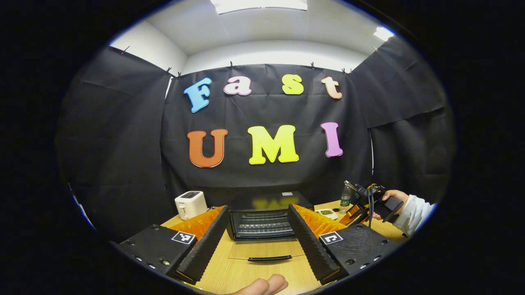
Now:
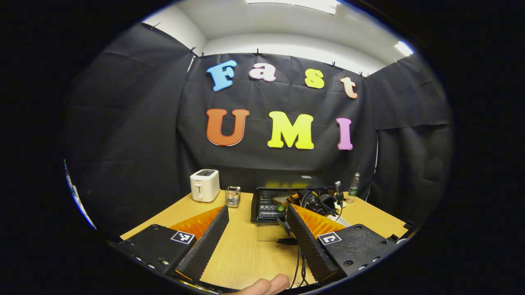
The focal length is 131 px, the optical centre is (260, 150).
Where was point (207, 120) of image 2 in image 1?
[188, 143]
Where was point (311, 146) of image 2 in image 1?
[295, 157]
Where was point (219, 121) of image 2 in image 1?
[199, 143]
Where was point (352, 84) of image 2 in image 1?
[335, 83]
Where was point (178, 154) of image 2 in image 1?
[167, 177]
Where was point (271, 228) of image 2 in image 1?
[250, 247]
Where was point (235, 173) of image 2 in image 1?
[221, 192]
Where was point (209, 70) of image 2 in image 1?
[186, 91]
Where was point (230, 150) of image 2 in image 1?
[213, 171]
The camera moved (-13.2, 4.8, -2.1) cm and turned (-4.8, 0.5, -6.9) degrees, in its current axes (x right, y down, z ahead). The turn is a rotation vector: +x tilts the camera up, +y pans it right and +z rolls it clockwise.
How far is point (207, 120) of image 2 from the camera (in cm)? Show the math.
Same point in image 1: (188, 143)
Lens distortion: too large to triangulate
Depth by eye ≈ 84.9 cm
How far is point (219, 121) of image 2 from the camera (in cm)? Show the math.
Same point in image 1: (199, 143)
Lens distortion: too large to triangulate
Depth by eye ≈ 85.1 cm
